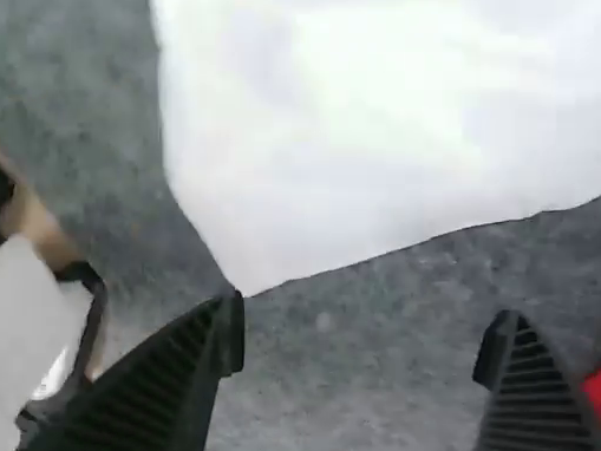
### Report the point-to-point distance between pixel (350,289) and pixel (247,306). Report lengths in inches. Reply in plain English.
As the crow flies, pixel (350,289) to pixel (247,306) is 1.7 inches.

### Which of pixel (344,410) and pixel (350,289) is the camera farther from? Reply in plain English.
Between pixel (344,410) and pixel (350,289), the object deeper in the scene is pixel (344,410).

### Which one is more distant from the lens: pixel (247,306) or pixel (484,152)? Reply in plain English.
Out of pixel (247,306) and pixel (484,152), the one further from the camera is pixel (247,306).

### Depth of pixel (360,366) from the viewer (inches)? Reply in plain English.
The range from the camera to pixel (360,366) is 9.1 inches.

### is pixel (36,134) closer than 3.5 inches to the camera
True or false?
False

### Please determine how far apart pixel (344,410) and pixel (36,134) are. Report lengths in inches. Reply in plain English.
A string stretched from pixel (344,410) to pixel (36,134) would measure 6.8 inches.

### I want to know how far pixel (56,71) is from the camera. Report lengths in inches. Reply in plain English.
The camera is separated from pixel (56,71) by 6.8 inches.

